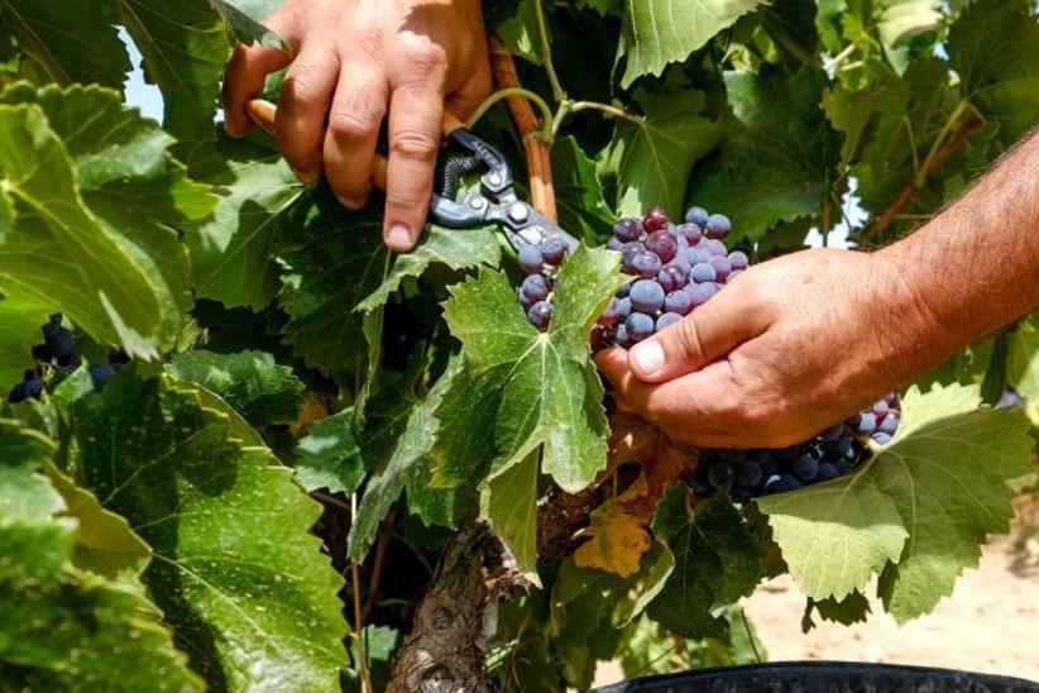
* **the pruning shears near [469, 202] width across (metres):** 0.049
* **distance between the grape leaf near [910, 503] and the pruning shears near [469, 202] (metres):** 0.278
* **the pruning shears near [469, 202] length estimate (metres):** 0.181
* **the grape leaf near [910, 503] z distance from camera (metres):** 1.119
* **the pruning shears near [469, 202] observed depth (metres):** 1.123
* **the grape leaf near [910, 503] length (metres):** 0.145
